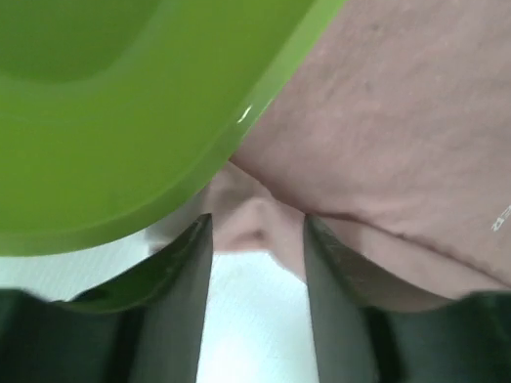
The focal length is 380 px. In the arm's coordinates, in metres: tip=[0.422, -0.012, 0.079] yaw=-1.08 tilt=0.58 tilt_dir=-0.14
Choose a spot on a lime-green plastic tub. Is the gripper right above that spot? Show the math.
Lime-green plastic tub: pixel (114, 64)
Going straight down, the gripper lands at: (215, 166)
Offset right in the picture ≈ -0.041 m
Offset up in the picture ≈ 0.054 m
Picture right, in the arm's axes = (cos(yaw), sin(yaw)) = (cos(-1.08), sin(-1.08)) = (0.471, -0.882)
Picture up, in the arm's axes = (-sin(yaw), cos(yaw)) = (0.882, 0.471)
Move = offset right × picture right + offset up × picture up = -0.041 × (0.471, -0.882) + 0.054 × (0.882, 0.471) = (0.028, 0.062) m
Goal = tip + move = (0.422, -0.012) + (0.028, 0.062) = (0.450, 0.050) m
Distance to move = √(0.028² + 0.062²) = 0.068 m
Lined up (within 0.02 m)? 0.068 ≥ 0.02, so no
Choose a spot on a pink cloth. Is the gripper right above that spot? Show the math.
Pink cloth: pixel (418, 131)
Going straight down, the gripper lands at: (215, 166)
Offset right in the picture ≈ 0.131 m
Offset up in the picture ≈ 0.004 m
Picture right, in the arm's axes = (cos(yaw), sin(yaw)) = (cos(-1.08), sin(-1.08)) = (0.471, -0.882)
Picture up, in the arm's axes = (-sin(yaw), cos(yaw)) = (0.882, 0.471)
Move = offset right × picture right + offset up × picture up = 0.131 × (0.471, -0.882) + 0.004 × (0.882, 0.471) = (0.065, -0.114) m
Goal = tip + move = (0.422, -0.012) + (0.065, -0.114) = (0.487, -0.126) m
Distance to move = √(0.065² + (-0.114)²) = 0.131 m
Lined up (within 0.02 m)? 0.131 ≥ 0.02, so no
